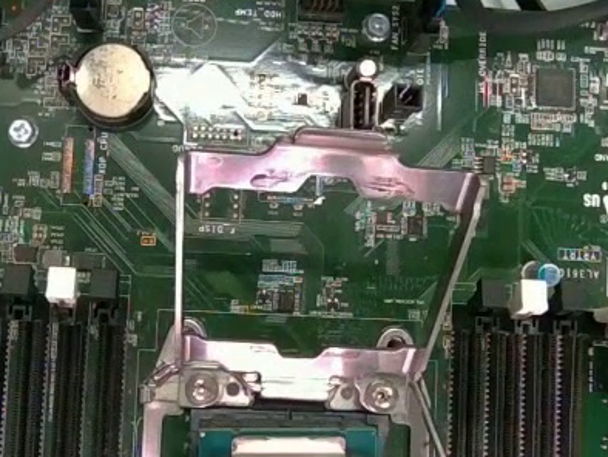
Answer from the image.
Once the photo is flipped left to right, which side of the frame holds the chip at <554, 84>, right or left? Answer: left
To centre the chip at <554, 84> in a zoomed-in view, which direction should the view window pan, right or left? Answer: right
